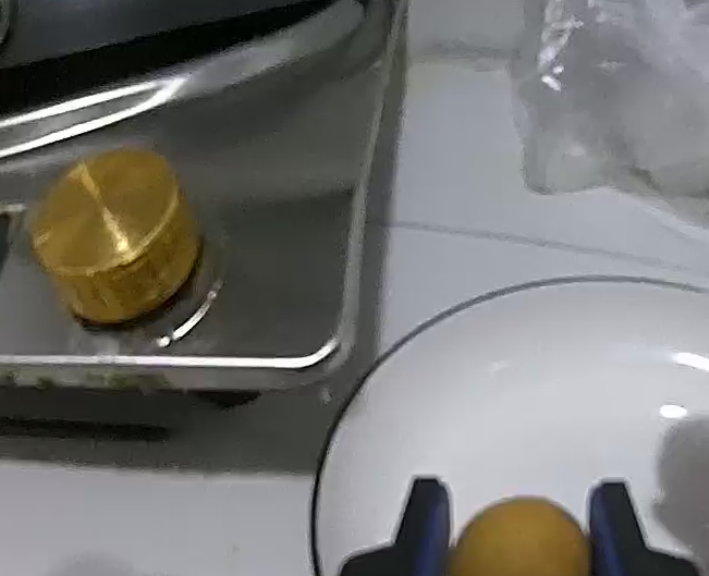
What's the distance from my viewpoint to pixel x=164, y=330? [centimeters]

15.3 cm

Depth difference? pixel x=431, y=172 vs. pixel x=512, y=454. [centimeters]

16.5 cm

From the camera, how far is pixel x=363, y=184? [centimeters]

17.8 cm

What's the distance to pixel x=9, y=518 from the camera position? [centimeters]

18.9 cm

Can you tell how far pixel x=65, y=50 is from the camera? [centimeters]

24.5 cm

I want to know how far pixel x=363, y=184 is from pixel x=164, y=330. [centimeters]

6.5 cm

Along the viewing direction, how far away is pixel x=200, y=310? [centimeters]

15.5 cm

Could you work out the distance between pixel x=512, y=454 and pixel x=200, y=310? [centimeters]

9.8 cm

